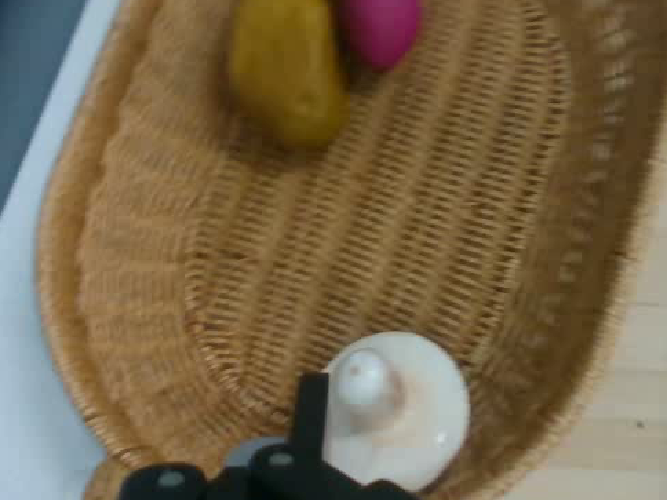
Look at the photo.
Could you estimate how far the spot at x=177, y=292 is from the camera, in centimetres? Answer in a sentence.
It's roughly 44.7 centimeters from the lens.
Camera-to-spot at x=481, y=346 range, in centimetres? Answer in a sentence.
It's about 41.2 centimeters away.
The spot at x=11, y=277 closer than the spot at x=110, y=391?
Nope
How far back from the lens is the spot at x=585, y=168, in centimetres? Tell me briefly.
40.9 centimeters.
depth from camera for the spot at x=168, y=84
(in centimetres) Answer in a sentence.
It's about 44.1 centimeters away.
